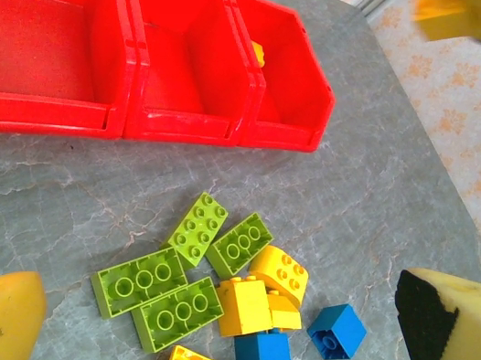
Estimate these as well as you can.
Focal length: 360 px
If the green lego at x=176, y=314 were packed so it is in the same image column as the blue brick at x=336, y=332, would that mean pushing it left?
A. no
B. yes
A.
If a right-to-left scan line sweeps across the photo, does it pass the gripper before or after the blue brick at x=336, y=332?
A. before
B. after
B.
